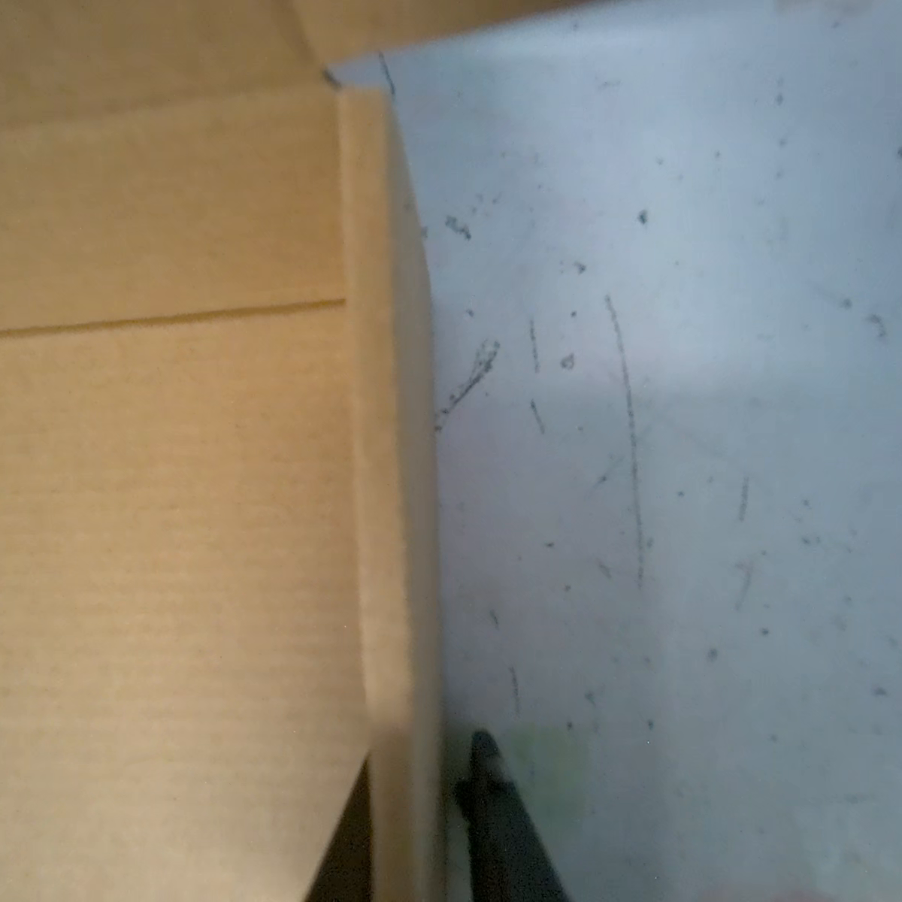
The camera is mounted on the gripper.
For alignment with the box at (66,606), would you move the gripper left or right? left
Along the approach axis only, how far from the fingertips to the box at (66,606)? 18 mm
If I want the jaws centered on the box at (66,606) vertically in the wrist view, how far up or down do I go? 18 mm up
